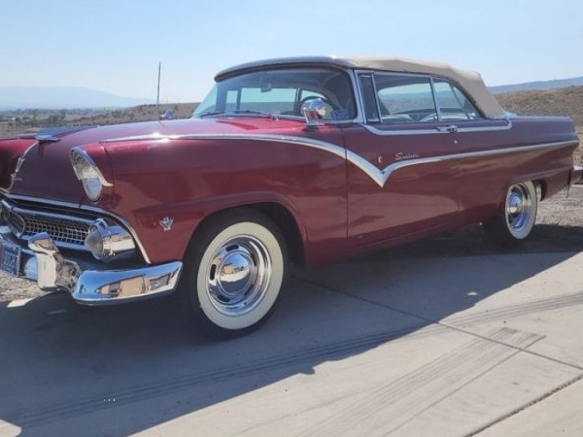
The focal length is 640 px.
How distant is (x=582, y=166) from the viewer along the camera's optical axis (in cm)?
668

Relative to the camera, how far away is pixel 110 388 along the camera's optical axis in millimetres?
3025

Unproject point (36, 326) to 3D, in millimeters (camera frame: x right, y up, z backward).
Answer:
(-1514, -642, -3828)

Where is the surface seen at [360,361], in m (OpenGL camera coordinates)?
(0.35, -0.74, -3.31)

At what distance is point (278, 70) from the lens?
450 centimetres

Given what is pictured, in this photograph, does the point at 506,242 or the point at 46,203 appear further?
the point at 506,242

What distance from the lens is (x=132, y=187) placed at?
307 centimetres

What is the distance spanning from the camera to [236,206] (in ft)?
11.3

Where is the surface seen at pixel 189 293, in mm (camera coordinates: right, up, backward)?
(-528, -391, -3343)

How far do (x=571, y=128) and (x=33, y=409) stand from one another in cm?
566

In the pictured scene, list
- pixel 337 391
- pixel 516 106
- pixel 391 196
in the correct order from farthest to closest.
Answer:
1. pixel 516 106
2. pixel 391 196
3. pixel 337 391

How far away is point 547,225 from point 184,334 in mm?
4562

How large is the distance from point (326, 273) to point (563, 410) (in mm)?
2394

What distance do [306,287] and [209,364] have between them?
1441 mm

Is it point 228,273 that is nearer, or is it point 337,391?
point 337,391

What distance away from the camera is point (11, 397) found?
2.93 m

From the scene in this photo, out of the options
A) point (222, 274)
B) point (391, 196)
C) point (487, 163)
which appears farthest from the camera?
point (487, 163)

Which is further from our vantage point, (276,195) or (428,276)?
(428,276)

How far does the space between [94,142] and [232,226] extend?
0.83 m

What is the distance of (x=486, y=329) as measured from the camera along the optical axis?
3729mm

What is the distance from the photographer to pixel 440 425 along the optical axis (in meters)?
2.66

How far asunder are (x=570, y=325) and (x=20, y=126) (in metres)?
19.8

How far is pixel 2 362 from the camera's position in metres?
3.32
